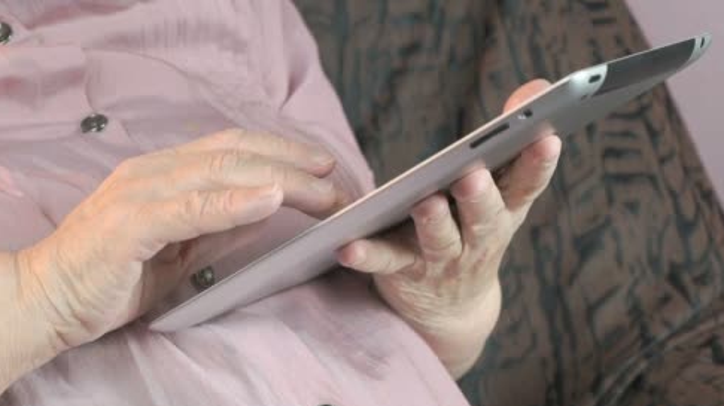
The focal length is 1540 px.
Question: Find the distance between the silver tablet computer seen at (437, 177) and the camera.
Answer: 69.9 cm

